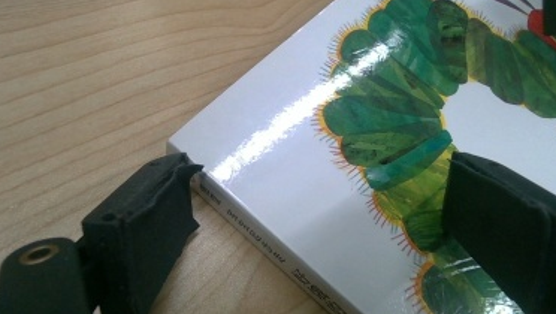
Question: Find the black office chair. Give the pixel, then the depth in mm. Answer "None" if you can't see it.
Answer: None

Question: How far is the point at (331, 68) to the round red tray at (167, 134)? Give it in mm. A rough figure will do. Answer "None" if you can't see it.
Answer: None

Question: Locate the cover and estimate the distance from the camera (mm). Answer "None" if you can't see it.
Answer: (384, 123), 102 millimetres

